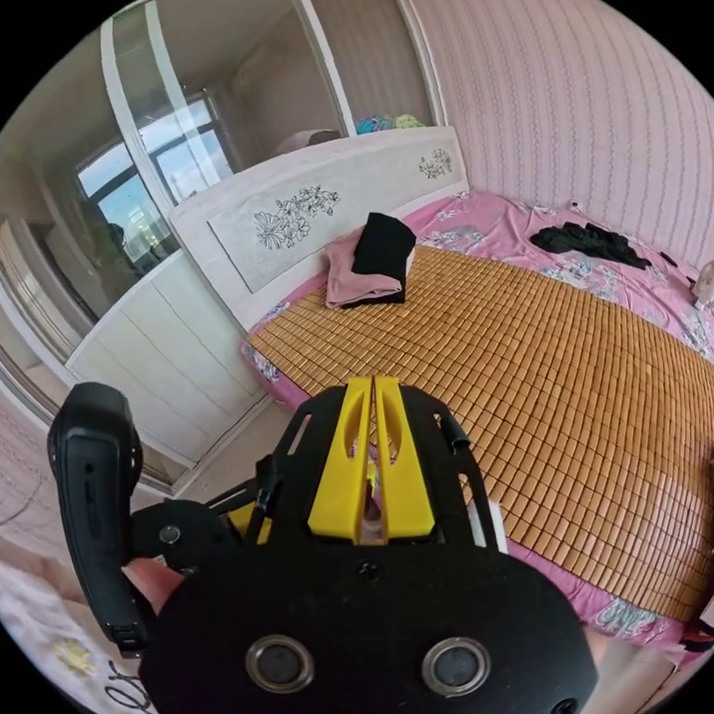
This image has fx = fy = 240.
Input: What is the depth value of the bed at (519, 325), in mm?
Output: about 689 millimeters
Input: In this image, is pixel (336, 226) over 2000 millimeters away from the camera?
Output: no
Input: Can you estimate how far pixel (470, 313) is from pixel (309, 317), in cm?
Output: about 62.9 centimeters
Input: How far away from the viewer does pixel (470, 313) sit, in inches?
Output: about 30.8 inches
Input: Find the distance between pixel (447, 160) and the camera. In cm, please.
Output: about 150.8 centimeters
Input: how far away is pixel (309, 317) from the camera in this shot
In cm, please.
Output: about 100.8 centimeters
